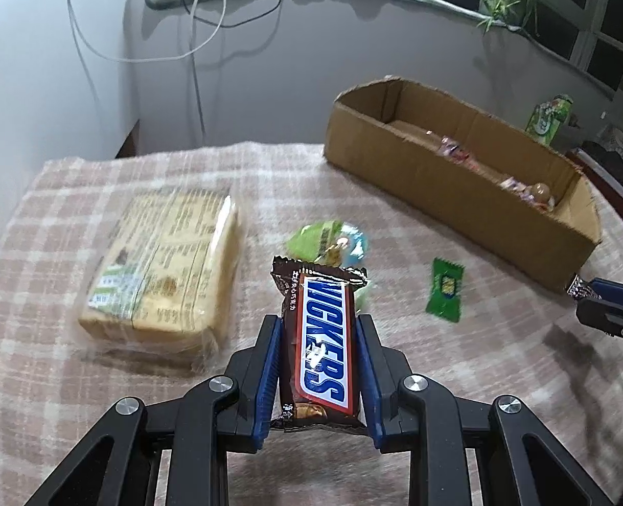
**Looking at this photo, what's the depth of pixel 267,333?**
approx. 0.104 metres

**Check: pixel 119,89 nearer than 0.2 metres to camera? (yes/no)**
no

**Figure out the depth difference between pixel 445,76 and the closer pixel 189,232**
approx. 0.471 metres

